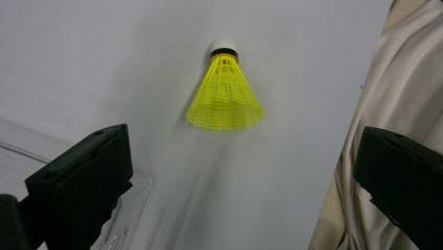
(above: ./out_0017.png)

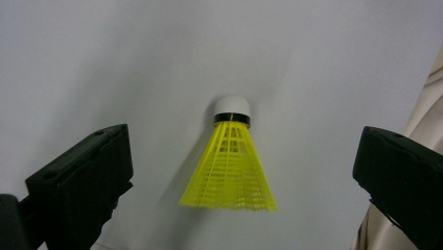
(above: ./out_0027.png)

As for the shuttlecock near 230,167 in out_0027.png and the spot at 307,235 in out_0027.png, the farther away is the spot at 307,235 in out_0027.png.
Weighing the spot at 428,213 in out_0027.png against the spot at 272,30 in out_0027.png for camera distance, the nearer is the spot at 428,213 in out_0027.png.
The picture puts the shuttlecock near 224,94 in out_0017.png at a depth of 180 mm.
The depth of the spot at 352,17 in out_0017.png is 227 mm.
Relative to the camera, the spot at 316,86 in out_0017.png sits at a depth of 223 mm.
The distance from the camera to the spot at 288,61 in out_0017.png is 224 mm.
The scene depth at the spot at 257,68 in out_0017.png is 223 mm.
